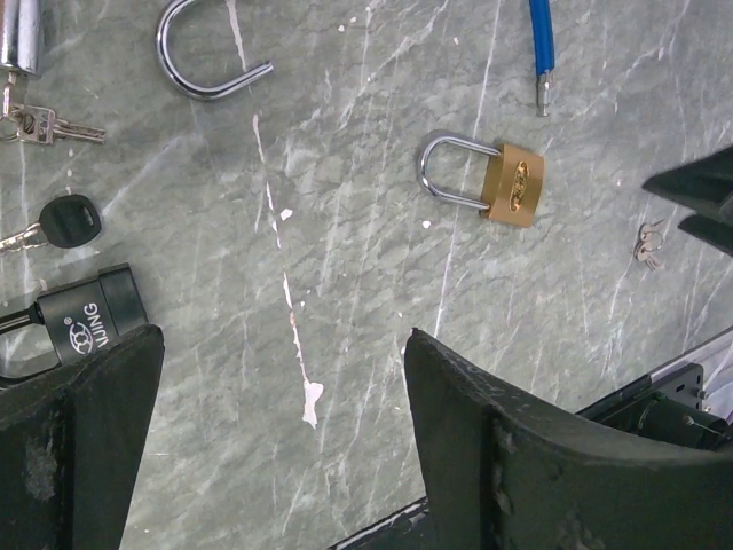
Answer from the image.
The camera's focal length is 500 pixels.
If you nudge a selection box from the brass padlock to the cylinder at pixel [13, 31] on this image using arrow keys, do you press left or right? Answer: left
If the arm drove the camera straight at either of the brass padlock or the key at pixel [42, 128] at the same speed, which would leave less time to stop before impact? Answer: the key
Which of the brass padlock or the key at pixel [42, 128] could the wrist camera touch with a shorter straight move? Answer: the key
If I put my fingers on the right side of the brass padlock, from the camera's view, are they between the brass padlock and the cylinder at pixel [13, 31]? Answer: no
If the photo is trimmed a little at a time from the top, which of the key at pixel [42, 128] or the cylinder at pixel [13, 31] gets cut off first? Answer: the cylinder
